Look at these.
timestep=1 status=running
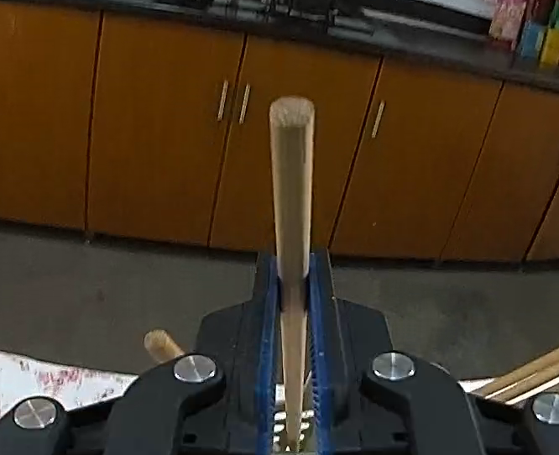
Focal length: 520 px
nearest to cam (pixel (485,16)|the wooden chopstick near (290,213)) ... the wooden chopstick near (290,213)
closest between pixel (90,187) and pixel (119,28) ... pixel (119,28)
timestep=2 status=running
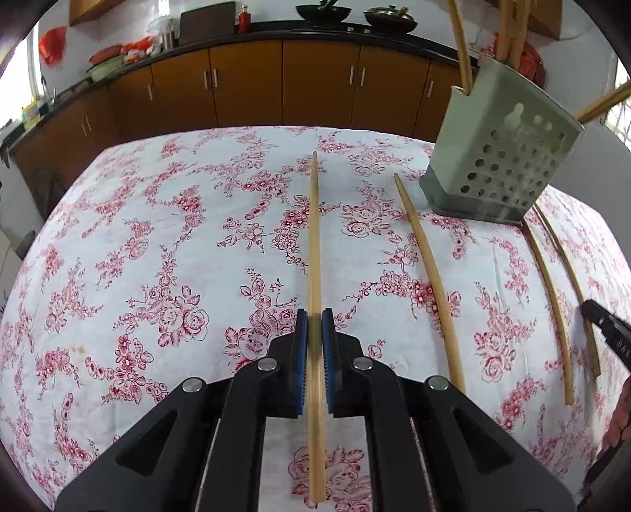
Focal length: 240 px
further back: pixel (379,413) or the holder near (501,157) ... the holder near (501,157)
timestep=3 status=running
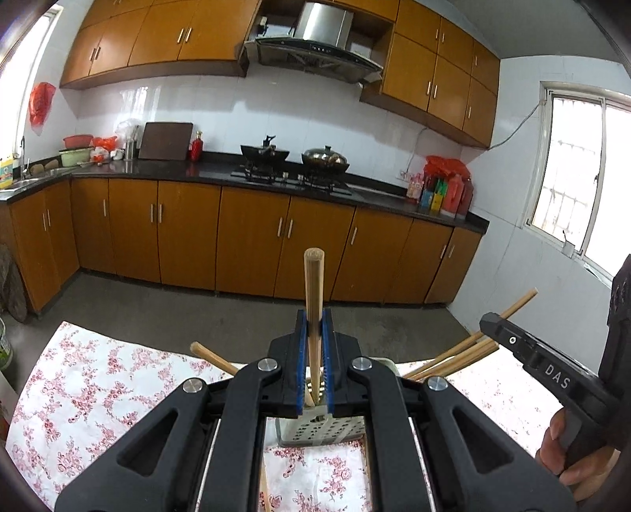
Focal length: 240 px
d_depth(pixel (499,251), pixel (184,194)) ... 32 cm
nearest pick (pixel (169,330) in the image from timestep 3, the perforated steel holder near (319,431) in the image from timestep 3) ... the perforated steel holder near (319,431) in the image from timestep 3
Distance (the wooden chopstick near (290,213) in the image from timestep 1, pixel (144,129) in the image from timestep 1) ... 133 cm
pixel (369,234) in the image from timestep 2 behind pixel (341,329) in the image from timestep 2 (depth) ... 4 cm
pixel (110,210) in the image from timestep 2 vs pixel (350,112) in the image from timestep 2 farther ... pixel (350,112) in the image from timestep 2
